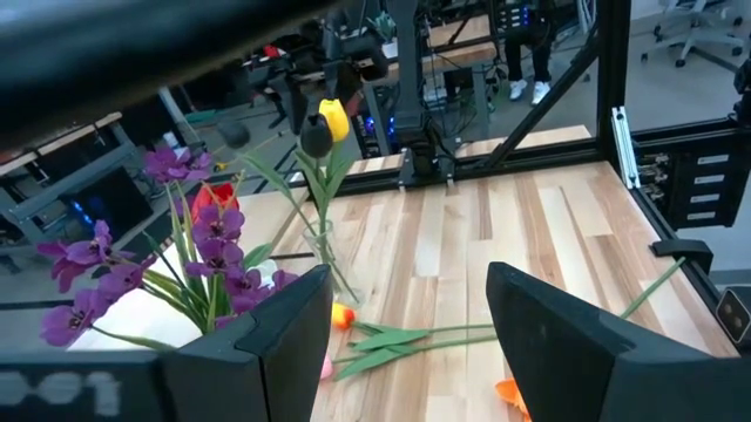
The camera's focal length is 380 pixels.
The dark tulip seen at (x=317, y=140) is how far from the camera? 375 millimetres
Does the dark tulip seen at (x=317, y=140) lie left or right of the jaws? left
